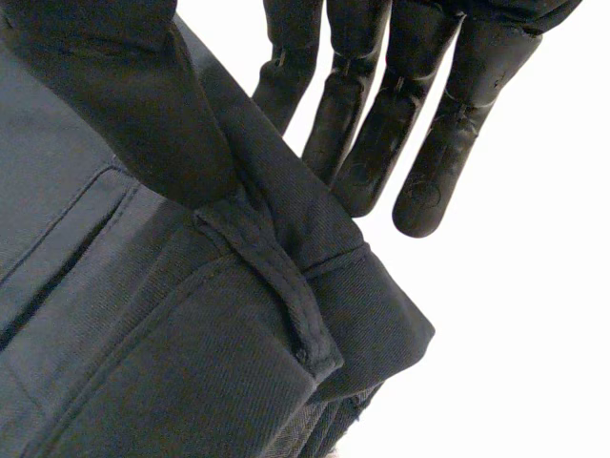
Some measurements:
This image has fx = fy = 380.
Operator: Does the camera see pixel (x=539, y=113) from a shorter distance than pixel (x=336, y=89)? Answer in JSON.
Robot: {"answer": false}
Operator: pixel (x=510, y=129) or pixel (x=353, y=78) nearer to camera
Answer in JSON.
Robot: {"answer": "pixel (x=353, y=78)"}
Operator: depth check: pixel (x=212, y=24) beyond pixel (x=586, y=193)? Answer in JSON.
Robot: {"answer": true}
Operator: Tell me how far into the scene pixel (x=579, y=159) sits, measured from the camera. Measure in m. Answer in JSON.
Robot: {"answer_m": 0.472}
